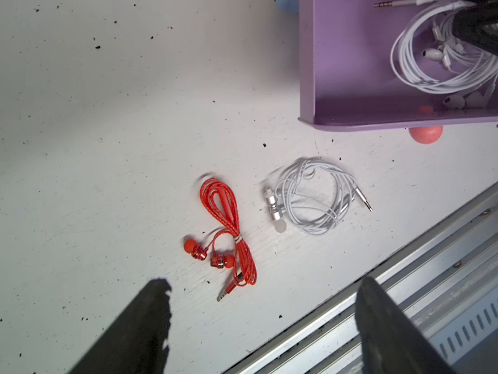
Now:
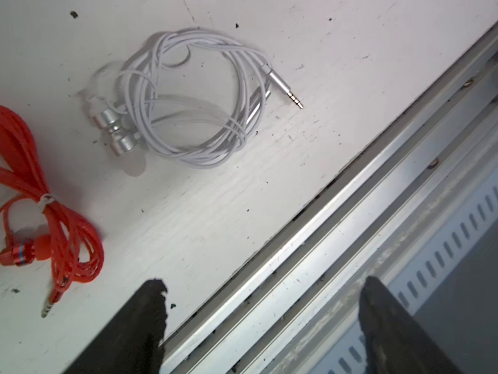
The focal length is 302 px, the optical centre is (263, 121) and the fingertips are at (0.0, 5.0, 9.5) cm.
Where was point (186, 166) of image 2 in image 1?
[303, 232]
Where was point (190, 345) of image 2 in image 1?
[282, 348]
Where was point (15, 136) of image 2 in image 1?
[231, 201]
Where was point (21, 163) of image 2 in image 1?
[232, 215]
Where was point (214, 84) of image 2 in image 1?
[324, 189]
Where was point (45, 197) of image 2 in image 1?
[239, 235]
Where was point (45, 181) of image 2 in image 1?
[239, 227]
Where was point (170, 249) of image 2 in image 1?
[285, 280]
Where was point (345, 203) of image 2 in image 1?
[391, 278]
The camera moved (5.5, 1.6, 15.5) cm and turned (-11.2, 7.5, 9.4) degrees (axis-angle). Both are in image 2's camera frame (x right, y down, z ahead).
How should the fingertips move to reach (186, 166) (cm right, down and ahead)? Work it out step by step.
In image 1: (303, 232)
Lens distortion: small
With the camera's turn undone = (303, 232) rotated by (11.2, -7.5, -9.4) degrees = (274, 164)
Shift in x = 274 - 186 = 88 px
Pixels from centre = 274 - 263 = 11 px
Depth = (focal length * move right - pixels from centre * move ahead) / shift = (302 * 5.5 - 11 * 15.5) / 88 = (1661 - 170.5) / 88 = 1490.5 / 88 = 16.9 cm
Right of the camera = (x - centre x) * depth / focal length = (186 - 263) * 16.9 / 302 = -4.3 cm
Down from the camera = (y - centre y) * depth / focal length = (166 - 121) * 16.9 / 302 = 2.5 cm
Offset = (right, down, depth) - fingertips = (-4.3, 2.5, 16.9) - (0.0, 5.0, 9.5) = (-4.3, -2.5, 7.4) cm
If I closed now, would that point be between the fingertips? no
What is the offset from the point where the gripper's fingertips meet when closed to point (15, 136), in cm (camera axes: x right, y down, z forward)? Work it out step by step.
In image 1: (231, 201)
Lens distortion: small
With the camera's turn undone = (231, 201) rotated by (11.2, -7.5, -9.4) degrees = (201, 149)
Shift in x = 201 - 15 = 186 px
Pixels from centre = 201 - 263 = -62 px
Depth = (focal length * move right - pixels from centre * move ahead) / shift = (302 * 5.5 - (-62) * 15.5) / 186 = (1661 - (-961)) / 186 = 2622 / 186 = 14.1 cm
Right of the camera = (x - centre x) * depth / focal length = (15 - 263) * 14.1 / 302 = -11.6 cm
Down from the camera = (y - centre y) * depth / focal length = (136 - 121) * 14.1 / 302 = 0.7 cm
Offset = (right, down, depth) - fingertips = (-11.6, 0.7, 14.1) - (0.0, 5.0, 9.5) = (-11.6, -4.3, 4.6) cm
If I closed now, would that point be between the fingertips? no
